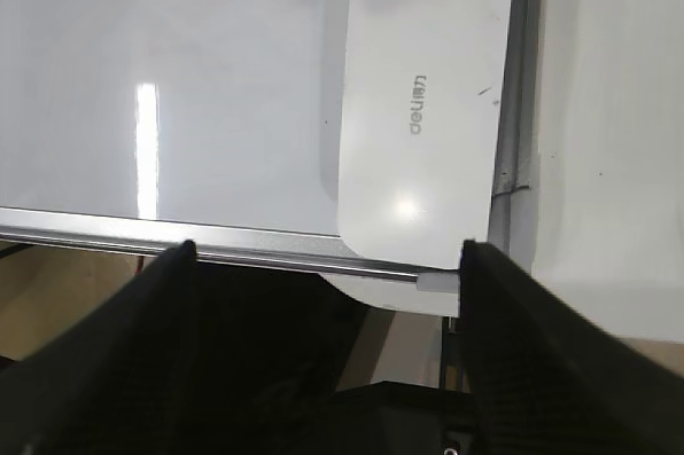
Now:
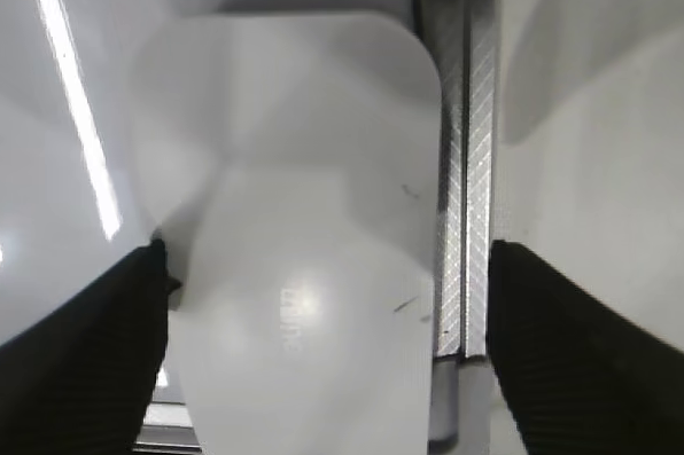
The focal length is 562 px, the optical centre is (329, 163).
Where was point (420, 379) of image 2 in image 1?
[489, 147]
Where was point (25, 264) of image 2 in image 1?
[235, 118]
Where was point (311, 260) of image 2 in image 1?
[435, 61]
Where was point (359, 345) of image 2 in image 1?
[455, 119]
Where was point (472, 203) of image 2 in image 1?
[526, 85]
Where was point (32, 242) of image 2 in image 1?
[245, 102]
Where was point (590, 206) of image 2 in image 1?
[601, 95]
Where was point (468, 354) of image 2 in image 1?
[518, 184]
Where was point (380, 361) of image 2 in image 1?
[466, 132]
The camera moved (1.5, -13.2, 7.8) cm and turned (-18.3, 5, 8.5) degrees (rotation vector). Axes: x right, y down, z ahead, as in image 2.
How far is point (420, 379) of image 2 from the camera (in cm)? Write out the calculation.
Same point in image 1: (489, 147)
Lens distortion: small
With the camera's turn undone = (489, 147) rotated by (18.3, -5, -8.5) degrees = (428, -60)
Disparity in y = -60 − 379 = -439 px
Pixels from centre = -60 − 163 = -223 px
Depth = (focal length × move down − pixels from centre × move ahead) ÷ disparity = (562 × (-13.2) − (-223) × 7.8) ÷ (-439) = (-7418.4 − (-1739.4)) ÷ (-439) = -5679 ÷ (-439) = 12.9 cm
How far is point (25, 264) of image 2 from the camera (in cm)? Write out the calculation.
Same point in image 1: (235, 118)
Lens distortion: small
With the camera's turn undone = (235, 118) rotated by (18.3, -5, -8.5) degrees = (154, -56)
Disparity in y = -56 − 264 = -320 px
Pixels from centre = -56 − 163 = -219 px
Depth = (focal length × move down − pixels from centre × move ahead) ÷ disparity = (562 × (-13.2) − (-219) × 7.8) ÷ (-320) = (-7418.4 − (-1708.2)) ÷ (-320) = -5710.2 ÷ (-320) = 17.8 cm
